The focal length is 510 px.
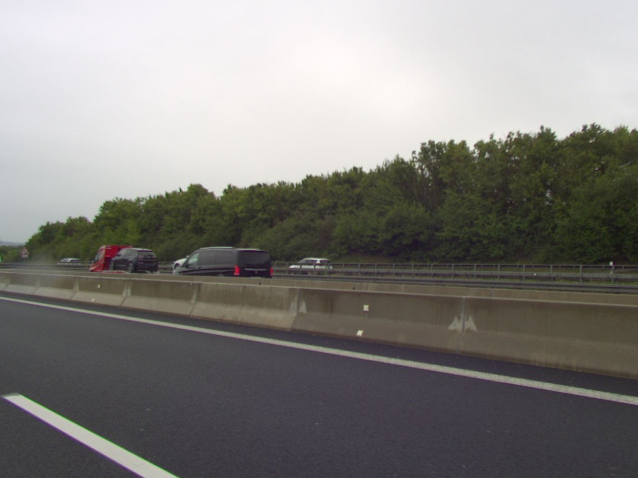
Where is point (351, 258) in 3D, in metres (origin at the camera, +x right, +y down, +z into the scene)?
(3.75, 2.13, 58.40)

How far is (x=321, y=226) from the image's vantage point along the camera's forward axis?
209 ft

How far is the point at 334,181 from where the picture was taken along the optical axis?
70.3 m

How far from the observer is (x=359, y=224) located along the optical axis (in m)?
55.5

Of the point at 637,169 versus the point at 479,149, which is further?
the point at 479,149

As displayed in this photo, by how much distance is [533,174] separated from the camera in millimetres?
45814

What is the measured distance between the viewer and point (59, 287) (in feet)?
59.1

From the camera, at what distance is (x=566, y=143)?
48821 millimetres

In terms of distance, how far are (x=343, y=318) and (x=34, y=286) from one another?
15.5 metres

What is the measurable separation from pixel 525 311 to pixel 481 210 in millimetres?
42435

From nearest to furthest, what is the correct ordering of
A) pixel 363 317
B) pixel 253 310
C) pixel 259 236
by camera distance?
pixel 363 317 < pixel 253 310 < pixel 259 236

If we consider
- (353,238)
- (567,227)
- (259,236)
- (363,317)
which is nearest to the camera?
(363,317)

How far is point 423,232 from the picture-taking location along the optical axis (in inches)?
1938

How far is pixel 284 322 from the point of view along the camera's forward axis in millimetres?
9835

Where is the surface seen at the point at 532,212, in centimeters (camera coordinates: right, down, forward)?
(1893, -233, 4445)

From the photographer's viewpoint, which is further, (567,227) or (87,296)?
(567,227)

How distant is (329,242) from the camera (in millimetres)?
61752

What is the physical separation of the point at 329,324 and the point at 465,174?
44258 millimetres

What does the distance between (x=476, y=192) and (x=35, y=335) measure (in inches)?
1860

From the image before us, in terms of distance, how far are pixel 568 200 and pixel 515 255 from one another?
6547 millimetres

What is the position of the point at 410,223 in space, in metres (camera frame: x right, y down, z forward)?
(9.03, -1.42, 49.61)

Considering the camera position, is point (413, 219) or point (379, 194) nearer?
point (413, 219)

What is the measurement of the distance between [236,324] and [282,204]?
65.1 meters
